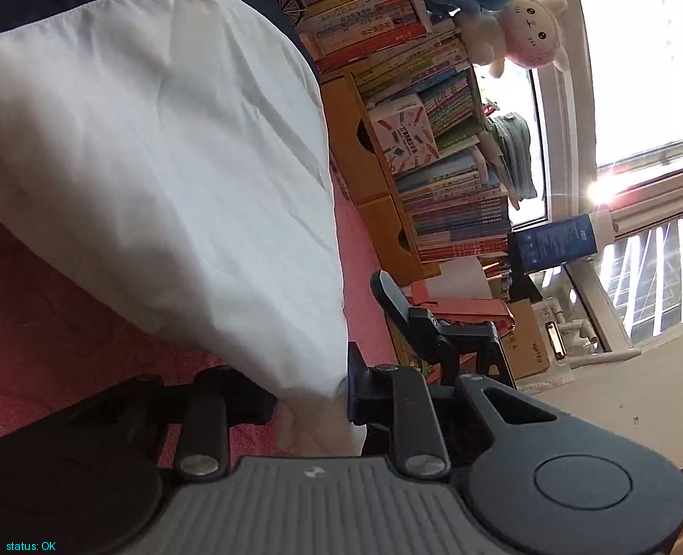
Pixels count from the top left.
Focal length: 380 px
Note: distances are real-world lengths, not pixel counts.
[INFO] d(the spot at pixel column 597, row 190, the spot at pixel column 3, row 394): 120.9 cm.
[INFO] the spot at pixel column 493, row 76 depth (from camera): 60.8 cm.
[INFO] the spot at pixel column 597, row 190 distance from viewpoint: 90.7 cm.
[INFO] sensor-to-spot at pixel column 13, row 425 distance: 7.5 cm.
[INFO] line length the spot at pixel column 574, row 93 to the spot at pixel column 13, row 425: 101.2 cm.
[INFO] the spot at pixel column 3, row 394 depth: 7.5 cm.
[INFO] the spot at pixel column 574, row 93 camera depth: 70.2 cm.
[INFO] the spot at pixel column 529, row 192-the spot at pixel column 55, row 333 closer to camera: The spot at pixel column 55, row 333.
